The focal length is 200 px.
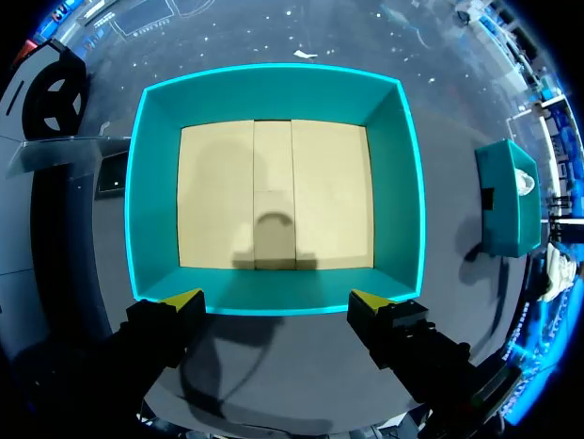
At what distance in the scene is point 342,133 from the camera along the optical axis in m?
0.335

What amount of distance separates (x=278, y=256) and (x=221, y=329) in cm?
18.9

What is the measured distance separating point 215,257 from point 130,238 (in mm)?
159

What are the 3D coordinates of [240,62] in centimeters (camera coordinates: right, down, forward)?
(-10.9, -34.3, 32.5)

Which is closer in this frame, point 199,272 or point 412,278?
point 412,278

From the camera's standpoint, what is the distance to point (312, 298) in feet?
0.733

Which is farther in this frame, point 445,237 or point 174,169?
point 445,237

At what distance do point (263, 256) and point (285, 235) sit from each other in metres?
0.052

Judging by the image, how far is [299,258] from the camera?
1.090 ft

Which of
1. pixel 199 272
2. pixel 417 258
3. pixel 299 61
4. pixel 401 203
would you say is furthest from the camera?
pixel 299 61

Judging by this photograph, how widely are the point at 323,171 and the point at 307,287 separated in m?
0.193

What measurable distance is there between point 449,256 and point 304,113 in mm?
451

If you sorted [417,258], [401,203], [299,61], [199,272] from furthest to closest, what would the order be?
[299,61], [199,272], [401,203], [417,258]

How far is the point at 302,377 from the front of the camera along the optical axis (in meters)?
0.340

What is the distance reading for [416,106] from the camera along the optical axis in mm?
351

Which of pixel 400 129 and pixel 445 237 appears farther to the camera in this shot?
pixel 445 237

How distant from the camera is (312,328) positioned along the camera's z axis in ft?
1.114

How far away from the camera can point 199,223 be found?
0.322 meters

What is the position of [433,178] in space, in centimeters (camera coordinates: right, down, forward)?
(31.4, -9.1, 35.5)

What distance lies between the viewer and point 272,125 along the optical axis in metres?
0.327

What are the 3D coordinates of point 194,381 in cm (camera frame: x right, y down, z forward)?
(-23.6, 39.7, 32.2)

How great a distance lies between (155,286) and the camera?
0.724 ft

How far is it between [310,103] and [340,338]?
435mm
